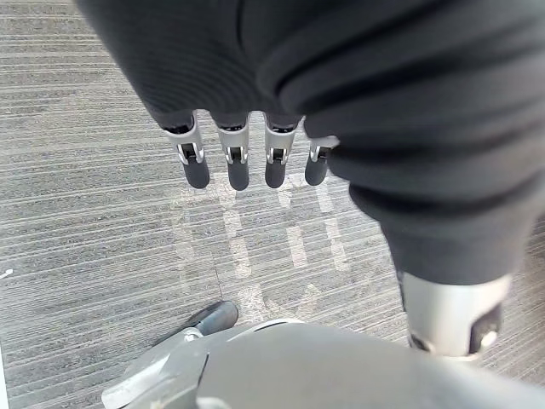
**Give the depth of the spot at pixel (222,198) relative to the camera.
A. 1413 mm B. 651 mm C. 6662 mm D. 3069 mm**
B

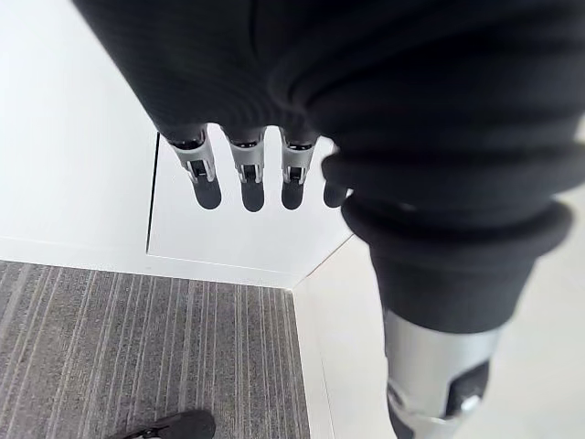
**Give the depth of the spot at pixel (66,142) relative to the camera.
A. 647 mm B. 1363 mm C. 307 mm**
C

